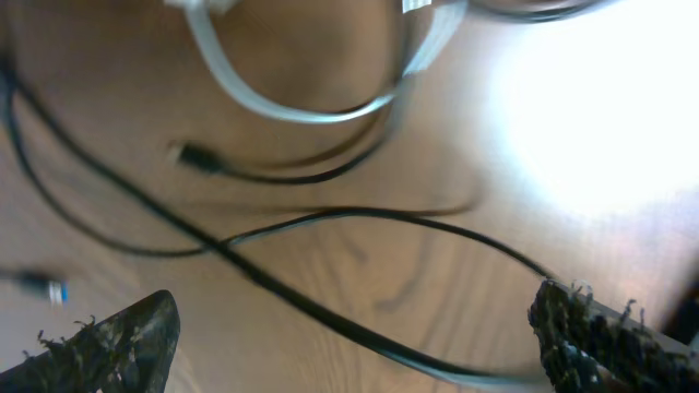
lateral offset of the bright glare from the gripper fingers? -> right by 0.119 metres
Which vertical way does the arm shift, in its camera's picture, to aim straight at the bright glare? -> up
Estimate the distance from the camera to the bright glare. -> 0.168 metres
